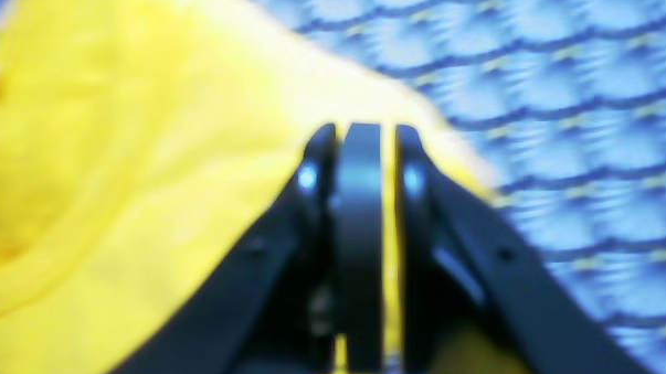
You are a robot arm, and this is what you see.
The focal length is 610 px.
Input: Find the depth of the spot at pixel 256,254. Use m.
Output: From the lens, the spot at pixel 256,254 is about 0.086 m away.
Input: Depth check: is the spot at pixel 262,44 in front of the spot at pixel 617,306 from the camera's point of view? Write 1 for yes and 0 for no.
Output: 0
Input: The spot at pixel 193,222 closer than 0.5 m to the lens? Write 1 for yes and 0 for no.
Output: 1
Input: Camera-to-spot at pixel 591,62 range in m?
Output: Along the camera's viewing axis, the spot at pixel 591,62 is 0.230 m out.
